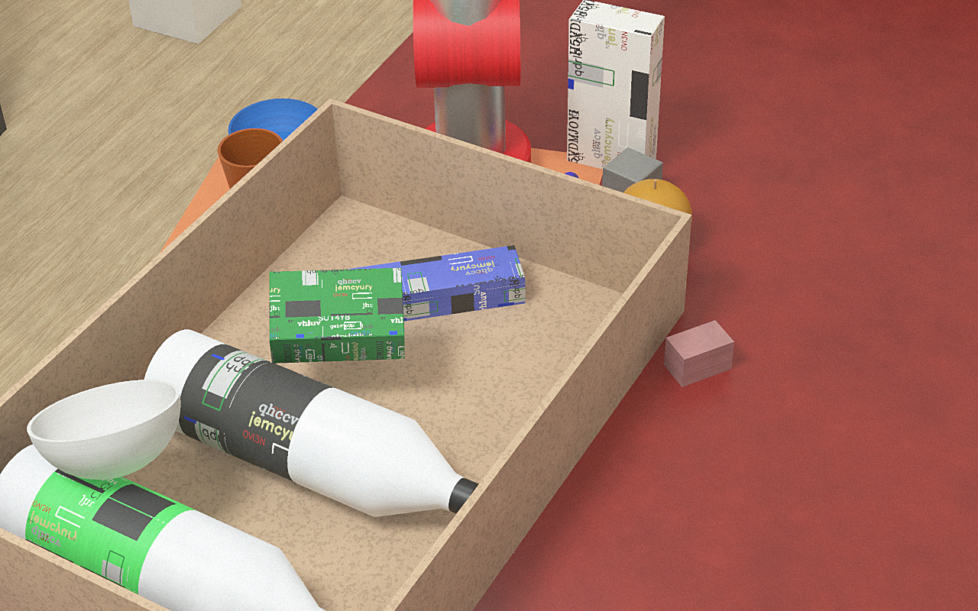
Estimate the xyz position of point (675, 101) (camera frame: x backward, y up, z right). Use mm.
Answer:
(-1848, 230, 210)

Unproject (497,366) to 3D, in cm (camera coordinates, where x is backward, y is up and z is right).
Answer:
(-152.7, -5.7, 0.8)

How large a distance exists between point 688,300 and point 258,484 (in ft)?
1.51

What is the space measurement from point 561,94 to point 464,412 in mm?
519

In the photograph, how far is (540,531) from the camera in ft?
4.53

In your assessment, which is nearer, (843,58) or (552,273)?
(552,273)

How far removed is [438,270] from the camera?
5.172ft

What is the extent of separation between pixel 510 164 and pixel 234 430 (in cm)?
38.6

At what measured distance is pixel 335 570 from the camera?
1350 mm

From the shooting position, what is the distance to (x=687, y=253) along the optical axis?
5.020 feet

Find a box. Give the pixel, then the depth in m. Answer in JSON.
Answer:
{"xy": [336, 315], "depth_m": 1.427}

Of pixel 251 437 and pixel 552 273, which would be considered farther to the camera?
pixel 552 273

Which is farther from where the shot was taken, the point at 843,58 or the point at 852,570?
the point at 843,58

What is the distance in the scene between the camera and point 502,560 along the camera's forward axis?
1.35m

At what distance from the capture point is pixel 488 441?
1.46m

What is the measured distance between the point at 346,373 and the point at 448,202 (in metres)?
0.23

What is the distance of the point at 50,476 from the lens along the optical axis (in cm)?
131.6

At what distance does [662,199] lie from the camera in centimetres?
160.4
